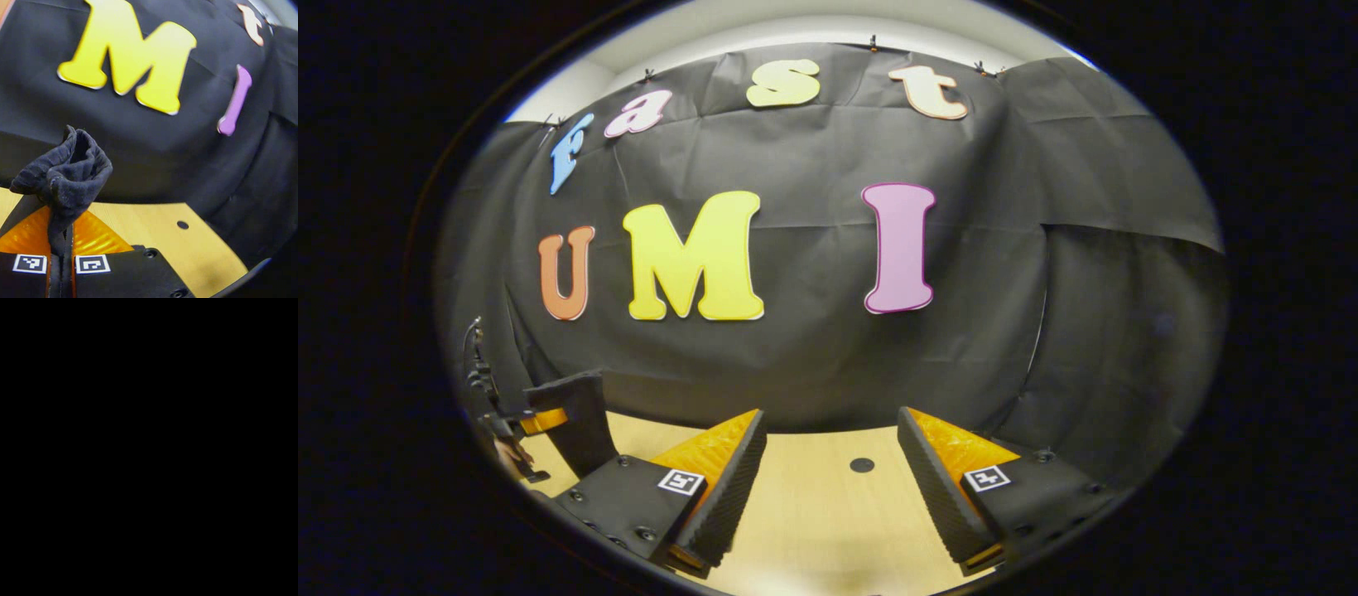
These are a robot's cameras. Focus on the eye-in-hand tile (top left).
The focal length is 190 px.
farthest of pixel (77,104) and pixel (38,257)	pixel (77,104)
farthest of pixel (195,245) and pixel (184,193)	pixel (184,193)
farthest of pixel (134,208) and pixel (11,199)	pixel (134,208)
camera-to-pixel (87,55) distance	33.6 cm
